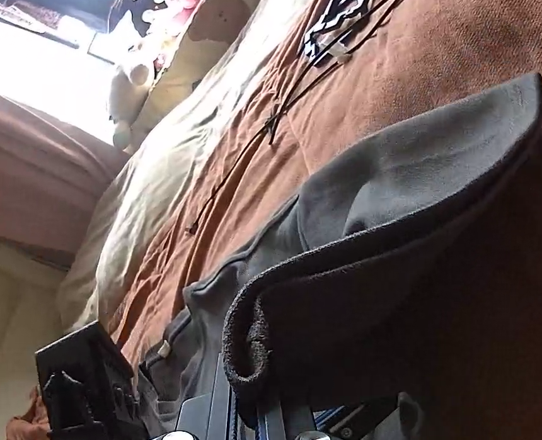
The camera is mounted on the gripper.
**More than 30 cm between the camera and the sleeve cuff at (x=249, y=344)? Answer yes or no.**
No.

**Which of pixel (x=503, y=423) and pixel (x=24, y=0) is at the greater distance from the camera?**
pixel (x=24, y=0)

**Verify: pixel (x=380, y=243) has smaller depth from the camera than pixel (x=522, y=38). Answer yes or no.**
Yes.

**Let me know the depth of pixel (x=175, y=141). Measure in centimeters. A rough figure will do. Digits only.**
97

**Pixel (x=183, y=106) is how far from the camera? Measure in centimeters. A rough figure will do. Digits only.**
117

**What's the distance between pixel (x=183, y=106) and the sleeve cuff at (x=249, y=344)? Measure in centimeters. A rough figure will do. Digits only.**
116

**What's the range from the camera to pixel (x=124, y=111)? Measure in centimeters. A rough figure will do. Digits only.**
129

